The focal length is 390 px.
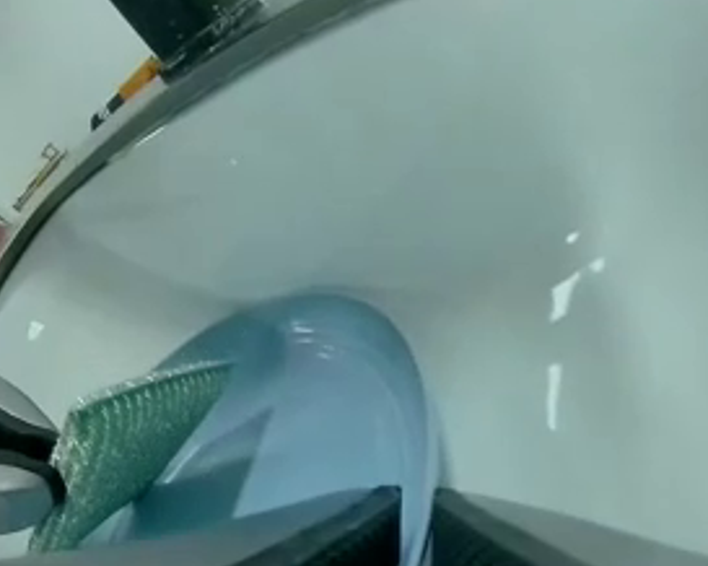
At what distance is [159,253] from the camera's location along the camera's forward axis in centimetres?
25.2

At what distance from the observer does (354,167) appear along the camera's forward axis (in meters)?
0.167

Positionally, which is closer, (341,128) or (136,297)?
(341,128)

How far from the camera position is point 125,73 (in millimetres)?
2961

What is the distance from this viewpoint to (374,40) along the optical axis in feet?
0.440

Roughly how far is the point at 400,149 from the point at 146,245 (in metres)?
0.187

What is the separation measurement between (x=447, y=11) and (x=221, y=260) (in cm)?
17.7

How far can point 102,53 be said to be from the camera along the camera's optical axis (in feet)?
9.248

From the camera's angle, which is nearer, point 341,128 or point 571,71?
point 571,71

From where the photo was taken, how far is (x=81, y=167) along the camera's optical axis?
0.235 meters

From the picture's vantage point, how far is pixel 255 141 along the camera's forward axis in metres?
0.179

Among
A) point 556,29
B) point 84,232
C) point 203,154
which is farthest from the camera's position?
point 84,232

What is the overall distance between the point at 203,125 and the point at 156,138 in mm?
35

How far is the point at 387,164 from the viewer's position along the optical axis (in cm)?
15.9

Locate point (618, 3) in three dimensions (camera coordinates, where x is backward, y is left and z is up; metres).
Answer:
(-0.087, -0.074, 0.085)

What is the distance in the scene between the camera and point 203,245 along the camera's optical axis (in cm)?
23.2

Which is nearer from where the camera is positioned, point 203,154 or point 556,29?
point 556,29

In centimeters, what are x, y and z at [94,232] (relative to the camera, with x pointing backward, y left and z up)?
(-26.5, 18.8, 3.8)

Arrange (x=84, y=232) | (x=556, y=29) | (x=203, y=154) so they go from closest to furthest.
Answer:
(x=556, y=29) < (x=203, y=154) < (x=84, y=232)

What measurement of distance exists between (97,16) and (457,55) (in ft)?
12.425

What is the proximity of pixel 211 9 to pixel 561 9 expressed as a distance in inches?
6.30

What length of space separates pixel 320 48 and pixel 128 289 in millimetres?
226

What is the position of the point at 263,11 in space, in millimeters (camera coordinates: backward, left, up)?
(-166, 45, 126)
